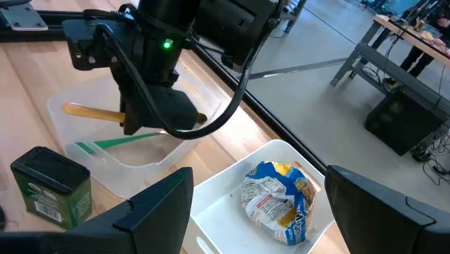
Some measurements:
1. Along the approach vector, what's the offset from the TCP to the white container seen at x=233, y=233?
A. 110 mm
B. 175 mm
B
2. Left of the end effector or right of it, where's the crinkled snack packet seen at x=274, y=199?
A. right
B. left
A
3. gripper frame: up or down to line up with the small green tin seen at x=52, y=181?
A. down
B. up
A
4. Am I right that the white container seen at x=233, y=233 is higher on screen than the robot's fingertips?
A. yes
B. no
B
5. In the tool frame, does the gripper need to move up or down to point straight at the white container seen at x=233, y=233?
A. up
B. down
B
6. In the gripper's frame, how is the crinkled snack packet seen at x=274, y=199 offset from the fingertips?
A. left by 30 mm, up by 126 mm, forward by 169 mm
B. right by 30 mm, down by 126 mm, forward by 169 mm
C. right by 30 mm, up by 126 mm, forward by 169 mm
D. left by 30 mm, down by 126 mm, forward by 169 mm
B
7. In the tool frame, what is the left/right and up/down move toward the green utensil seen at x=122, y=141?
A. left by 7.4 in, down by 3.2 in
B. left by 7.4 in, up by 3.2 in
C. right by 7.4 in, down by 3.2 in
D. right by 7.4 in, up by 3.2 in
A
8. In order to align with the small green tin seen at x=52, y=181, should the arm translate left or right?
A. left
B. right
A
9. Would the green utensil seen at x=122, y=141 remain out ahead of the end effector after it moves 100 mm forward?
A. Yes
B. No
A
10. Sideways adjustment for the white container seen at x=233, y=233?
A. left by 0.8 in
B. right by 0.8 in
A
